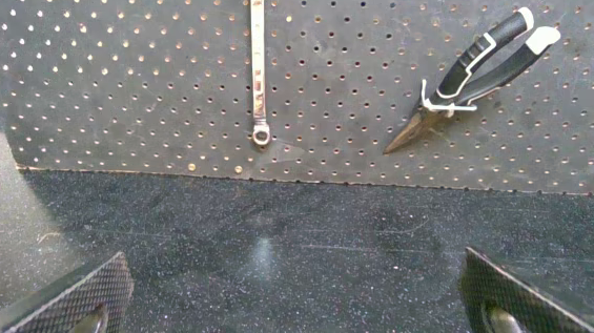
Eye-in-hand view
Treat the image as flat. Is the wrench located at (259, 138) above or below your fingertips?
above

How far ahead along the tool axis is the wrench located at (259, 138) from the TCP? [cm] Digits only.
25

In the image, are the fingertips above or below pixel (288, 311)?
above

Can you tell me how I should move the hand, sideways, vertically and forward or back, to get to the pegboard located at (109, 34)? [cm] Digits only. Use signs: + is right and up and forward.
[-19, 2, 26]

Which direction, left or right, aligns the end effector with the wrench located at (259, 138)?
left

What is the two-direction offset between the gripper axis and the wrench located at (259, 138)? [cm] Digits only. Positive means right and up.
[-4, -8]

